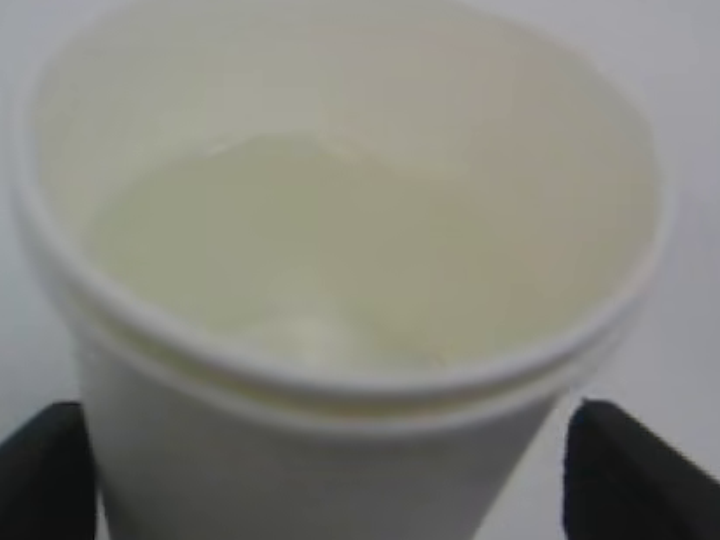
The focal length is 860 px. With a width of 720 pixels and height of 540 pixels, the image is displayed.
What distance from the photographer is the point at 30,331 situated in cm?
16.4

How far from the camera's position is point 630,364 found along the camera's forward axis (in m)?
0.183

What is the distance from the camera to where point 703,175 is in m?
0.248

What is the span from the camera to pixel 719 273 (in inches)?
8.41

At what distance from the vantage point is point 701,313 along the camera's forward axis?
7.91 inches

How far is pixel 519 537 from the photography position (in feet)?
0.485

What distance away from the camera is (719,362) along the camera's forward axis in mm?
189

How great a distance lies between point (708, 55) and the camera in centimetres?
31.4

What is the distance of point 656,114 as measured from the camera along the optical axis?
0.273 m
